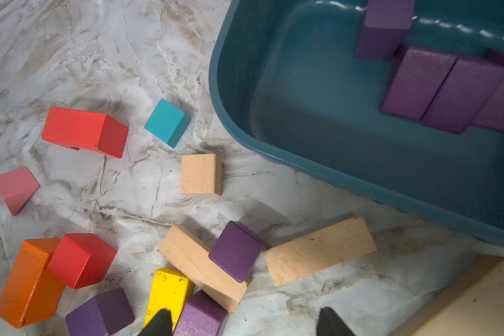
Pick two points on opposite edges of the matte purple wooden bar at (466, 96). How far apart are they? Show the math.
Real span ≈ 3.0 cm
Edge pixels: (443, 82), (482, 106)
Span in the image = √((482 - 443)² + (106 - 82)²) = 46 px
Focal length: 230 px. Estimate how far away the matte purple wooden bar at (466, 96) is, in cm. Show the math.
Distance from the camera = focal length · real span / span in the image = 230 · 3.0 / 46 = 15.0 cm
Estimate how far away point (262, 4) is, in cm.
16.8
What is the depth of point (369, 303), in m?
0.164
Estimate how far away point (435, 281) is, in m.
0.158
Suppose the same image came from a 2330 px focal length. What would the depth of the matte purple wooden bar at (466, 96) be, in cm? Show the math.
Distance from the camera = focal length · real span / span in the image = 2330 · 3.0 / 46 = 152.0 cm
